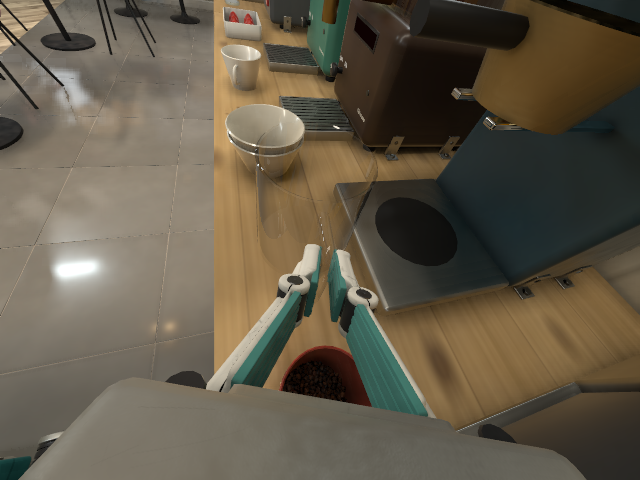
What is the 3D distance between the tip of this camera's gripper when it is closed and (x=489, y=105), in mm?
188

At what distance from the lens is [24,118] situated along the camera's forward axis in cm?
166.1

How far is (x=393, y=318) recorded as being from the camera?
0.29 m

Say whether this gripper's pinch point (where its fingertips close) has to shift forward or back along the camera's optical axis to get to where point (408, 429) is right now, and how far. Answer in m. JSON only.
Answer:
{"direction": "back", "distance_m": 0.124}

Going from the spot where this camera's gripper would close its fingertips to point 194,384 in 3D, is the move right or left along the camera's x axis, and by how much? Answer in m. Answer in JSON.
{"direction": "left", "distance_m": 0.031}

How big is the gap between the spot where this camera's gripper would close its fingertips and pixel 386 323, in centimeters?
16.1

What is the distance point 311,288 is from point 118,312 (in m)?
1.35

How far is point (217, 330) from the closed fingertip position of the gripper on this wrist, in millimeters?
159

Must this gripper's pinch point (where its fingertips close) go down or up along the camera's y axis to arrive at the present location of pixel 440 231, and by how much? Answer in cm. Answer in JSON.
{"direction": "up", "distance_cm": 3.6}

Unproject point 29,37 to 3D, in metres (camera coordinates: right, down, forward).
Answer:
(-2.900, -2.021, 2.302)

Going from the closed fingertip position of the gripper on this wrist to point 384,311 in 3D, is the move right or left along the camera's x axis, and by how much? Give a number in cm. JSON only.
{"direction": "right", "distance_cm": 7.3}

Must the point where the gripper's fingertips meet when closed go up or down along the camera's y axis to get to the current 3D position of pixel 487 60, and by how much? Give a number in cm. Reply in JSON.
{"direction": "up", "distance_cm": 16.4}

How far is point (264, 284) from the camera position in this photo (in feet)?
0.95

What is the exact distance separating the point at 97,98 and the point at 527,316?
9.762 ft

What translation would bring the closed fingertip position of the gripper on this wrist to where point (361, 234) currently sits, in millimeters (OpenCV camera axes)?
(55, -30, 156)

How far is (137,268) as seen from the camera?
118.8 centimetres

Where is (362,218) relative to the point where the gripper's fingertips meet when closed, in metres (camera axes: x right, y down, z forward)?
(0.060, -0.055, 0.174)

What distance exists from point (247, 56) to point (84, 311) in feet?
4.17

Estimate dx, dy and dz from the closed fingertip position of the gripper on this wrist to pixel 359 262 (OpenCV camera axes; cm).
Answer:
(5.2, 0.9, 15.3)

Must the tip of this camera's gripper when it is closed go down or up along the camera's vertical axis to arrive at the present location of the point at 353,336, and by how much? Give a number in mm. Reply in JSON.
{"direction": "down", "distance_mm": 26}
